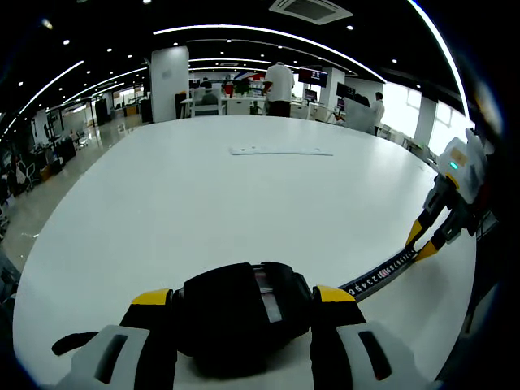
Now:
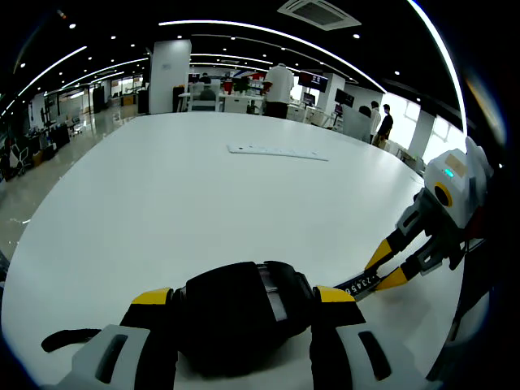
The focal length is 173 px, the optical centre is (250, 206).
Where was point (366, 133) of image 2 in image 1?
[371, 125]
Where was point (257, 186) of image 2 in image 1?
[261, 186]
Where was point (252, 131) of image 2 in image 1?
[255, 131]
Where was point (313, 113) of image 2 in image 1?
[316, 109]
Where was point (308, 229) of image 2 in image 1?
[315, 226]
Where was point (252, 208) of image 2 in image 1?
[257, 209]
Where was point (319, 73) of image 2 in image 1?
[318, 68]
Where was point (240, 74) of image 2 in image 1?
[241, 76]
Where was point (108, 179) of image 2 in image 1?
[114, 189]
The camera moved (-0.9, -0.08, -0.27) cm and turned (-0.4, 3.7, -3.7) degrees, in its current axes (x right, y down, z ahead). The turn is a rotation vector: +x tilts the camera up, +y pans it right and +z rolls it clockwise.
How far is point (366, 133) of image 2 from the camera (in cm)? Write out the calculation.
Match in image 1: (371, 125)
Lens distortion: too large to triangulate
Depth ≈ 141.6 cm
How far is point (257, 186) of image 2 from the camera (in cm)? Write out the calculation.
Match in image 1: (261, 186)
Lens distortion: small
Corrected for the turn = (261, 186) rotated by (0.4, -3.7, 3.7) degrees = (251, 185)
Disparity in x = 251 − 257 = -6 px, too small to triangulate
Depth ≈ 28.3 cm
